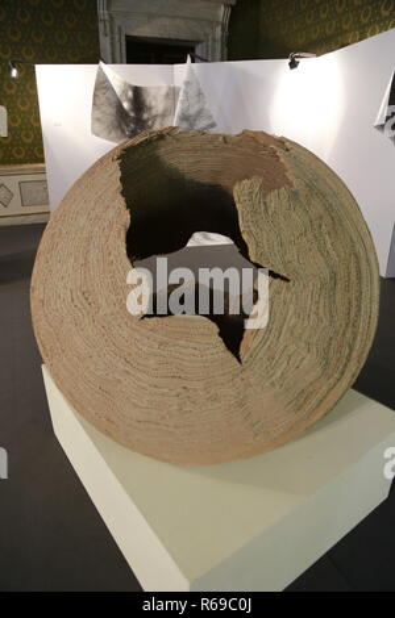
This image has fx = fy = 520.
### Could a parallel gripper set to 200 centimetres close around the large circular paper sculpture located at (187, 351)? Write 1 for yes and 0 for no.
1

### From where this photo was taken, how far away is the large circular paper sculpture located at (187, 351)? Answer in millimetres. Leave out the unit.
1206

